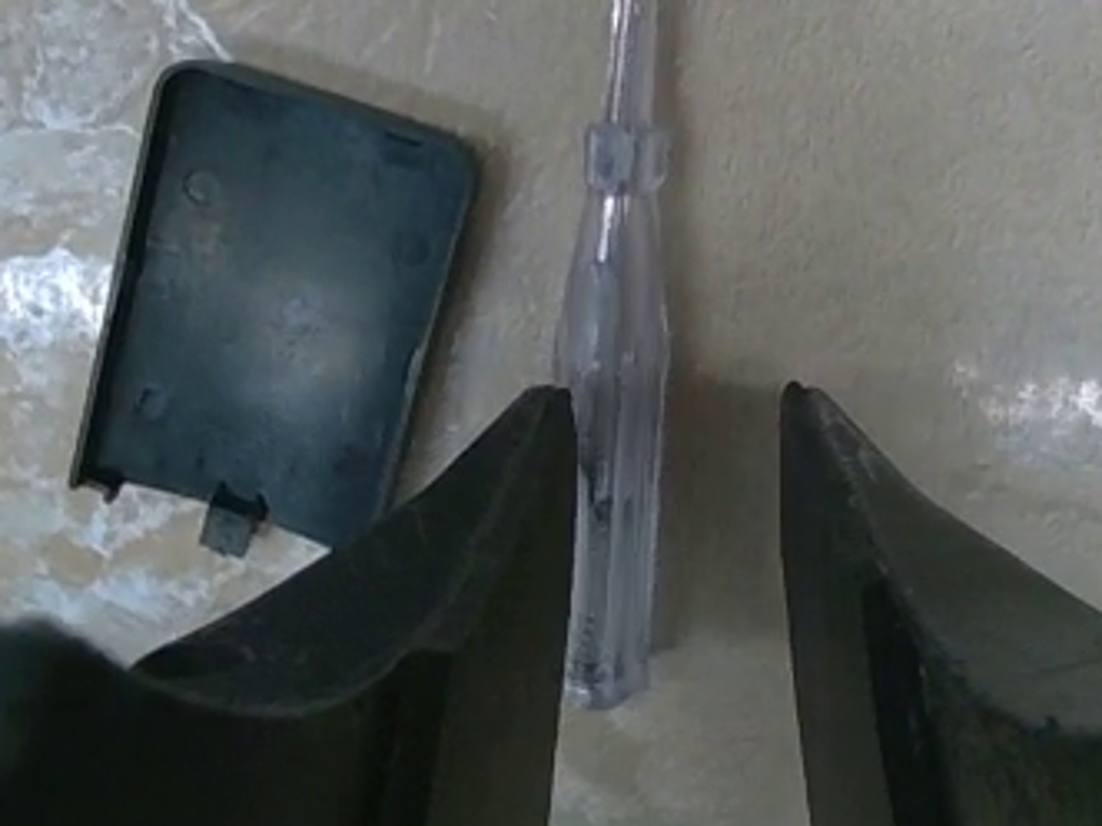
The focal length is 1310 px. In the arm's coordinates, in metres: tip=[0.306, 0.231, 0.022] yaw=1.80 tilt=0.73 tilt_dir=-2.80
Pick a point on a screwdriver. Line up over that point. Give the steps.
Screwdriver: at (612, 330)
Where the gripper would land: (683, 393)
Offset right in the picture ≈ -0.007 m
Offset up in the picture ≈ 0.008 m
Picture right, in the arm's axes = (cos(yaw), sin(yaw)) = (cos(1.80), sin(1.80)) = (-0.227, 0.974)
Picture up, in the arm's axes = (-sin(yaw), cos(yaw)) = (-0.974, -0.227)
Move = offset right * picture right + offset up * picture up = -0.007 * (-0.227, 0.974) + 0.008 * (-0.974, -0.227) = (-0.006, -0.009) m
New position = tip + move = (0.306, 0.231) + (-0.006, -0.009) = (0.300, 0.222) m
Length of the move = sqrt((-0.006)^2 + (-0.009)^2) = 0.011 m
Already lined up (within 0.02 m)? 0.011 < 0.02, so yes
